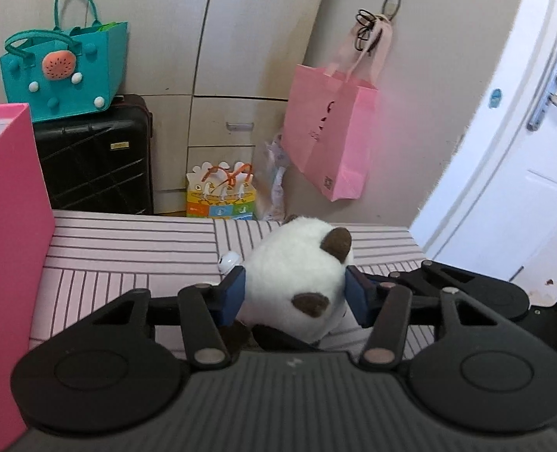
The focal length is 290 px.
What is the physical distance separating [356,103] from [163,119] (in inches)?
24.28

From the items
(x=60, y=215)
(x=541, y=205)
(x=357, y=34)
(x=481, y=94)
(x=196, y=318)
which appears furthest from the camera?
(x=541, y=205)

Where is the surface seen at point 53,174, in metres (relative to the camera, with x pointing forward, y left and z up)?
(0.560, 0.574, 0.117)

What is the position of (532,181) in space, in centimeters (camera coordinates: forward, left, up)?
(50.6, -63.2, 9.8)

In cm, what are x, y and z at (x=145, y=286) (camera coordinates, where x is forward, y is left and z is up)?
(19.0, 9.6, -4.4)

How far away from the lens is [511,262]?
848 millimetres

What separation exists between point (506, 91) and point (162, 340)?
1.807 ft

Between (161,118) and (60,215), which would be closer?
(60,215)

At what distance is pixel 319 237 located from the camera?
0.17 meters

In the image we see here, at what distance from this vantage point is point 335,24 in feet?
2.28

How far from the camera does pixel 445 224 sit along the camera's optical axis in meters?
0.53

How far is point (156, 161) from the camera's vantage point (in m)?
0.93

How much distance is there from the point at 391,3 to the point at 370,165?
39.9cm

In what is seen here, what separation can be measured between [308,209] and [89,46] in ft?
2.48

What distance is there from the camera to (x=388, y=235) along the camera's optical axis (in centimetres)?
30.5

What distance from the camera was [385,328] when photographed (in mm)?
74

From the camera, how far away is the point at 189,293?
10.3cm

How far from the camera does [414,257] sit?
0.944ft

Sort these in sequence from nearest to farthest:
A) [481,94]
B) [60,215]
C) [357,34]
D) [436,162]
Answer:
[60,215]
[481,94]
[436,162]
[357,34]

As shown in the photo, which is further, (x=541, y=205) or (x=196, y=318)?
(x=541, y=205)

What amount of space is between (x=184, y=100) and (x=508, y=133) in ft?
2.84

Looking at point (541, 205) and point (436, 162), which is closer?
point (436, 162)

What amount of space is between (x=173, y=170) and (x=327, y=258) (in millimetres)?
946
